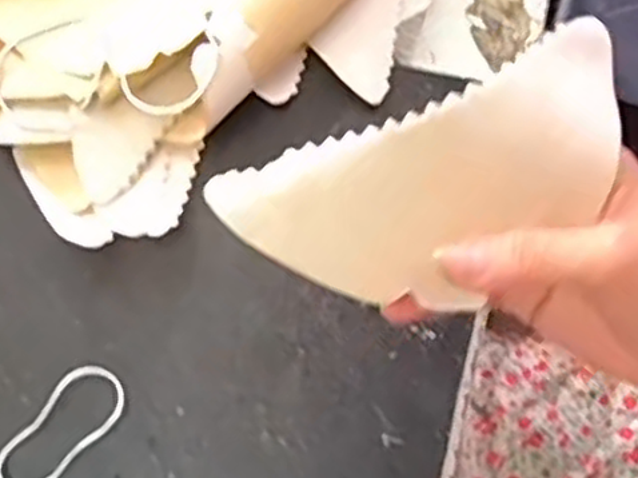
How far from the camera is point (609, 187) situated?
279 millimetres

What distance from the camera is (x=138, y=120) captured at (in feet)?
1.386

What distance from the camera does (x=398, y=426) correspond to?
39.6 cm

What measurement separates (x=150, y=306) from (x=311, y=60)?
14.5 cm

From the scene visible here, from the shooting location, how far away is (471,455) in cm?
44.4

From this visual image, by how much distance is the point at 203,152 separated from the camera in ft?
1.409

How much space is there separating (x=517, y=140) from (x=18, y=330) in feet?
0.840

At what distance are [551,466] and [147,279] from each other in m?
0.227

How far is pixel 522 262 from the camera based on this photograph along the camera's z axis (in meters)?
0.279

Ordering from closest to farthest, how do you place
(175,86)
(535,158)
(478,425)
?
(535,158), (175,86), (478,425)

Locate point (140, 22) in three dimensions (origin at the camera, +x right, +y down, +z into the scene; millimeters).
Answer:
(-86, -104, 422)

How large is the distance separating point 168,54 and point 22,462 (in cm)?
19.7

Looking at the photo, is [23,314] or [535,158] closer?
[535,158]

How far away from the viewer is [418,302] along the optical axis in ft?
1.010

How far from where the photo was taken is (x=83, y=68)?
42.2 cm

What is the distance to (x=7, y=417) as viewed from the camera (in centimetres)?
39.8

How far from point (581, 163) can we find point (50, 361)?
0.846 feet

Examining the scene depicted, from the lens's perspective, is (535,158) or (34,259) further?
(34,259)

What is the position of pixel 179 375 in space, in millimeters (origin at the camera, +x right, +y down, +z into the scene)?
(-64, 63, 404)

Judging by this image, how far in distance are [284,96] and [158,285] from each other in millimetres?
110

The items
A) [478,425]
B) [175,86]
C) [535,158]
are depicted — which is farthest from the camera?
[478,425]

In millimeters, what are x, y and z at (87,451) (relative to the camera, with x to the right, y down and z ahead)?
(-103, 95, 394)
